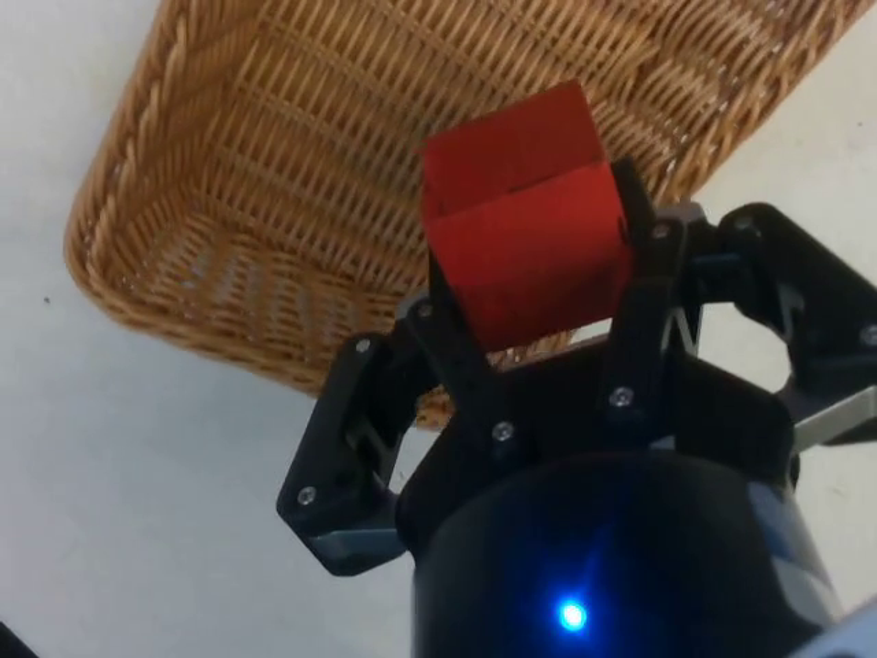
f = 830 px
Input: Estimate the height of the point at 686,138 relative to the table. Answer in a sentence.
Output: Its height is 5 cm.
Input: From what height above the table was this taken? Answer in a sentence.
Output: The camera is at 33 cm.
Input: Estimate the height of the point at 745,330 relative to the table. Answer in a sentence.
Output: It's 0 cm up.
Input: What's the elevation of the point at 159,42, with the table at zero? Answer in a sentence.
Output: It's 7 cm up.
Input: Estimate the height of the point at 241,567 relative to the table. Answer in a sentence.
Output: It's 0 cm up.
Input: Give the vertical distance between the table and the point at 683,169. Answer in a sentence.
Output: Its height is 6 cm.
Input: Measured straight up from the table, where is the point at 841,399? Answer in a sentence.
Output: Its height is 22 cm.
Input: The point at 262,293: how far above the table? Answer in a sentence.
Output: It's 4 cm up.
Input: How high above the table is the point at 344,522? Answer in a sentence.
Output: It's 23 cm up.
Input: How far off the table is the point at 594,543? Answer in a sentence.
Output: Its height is 26 cm.
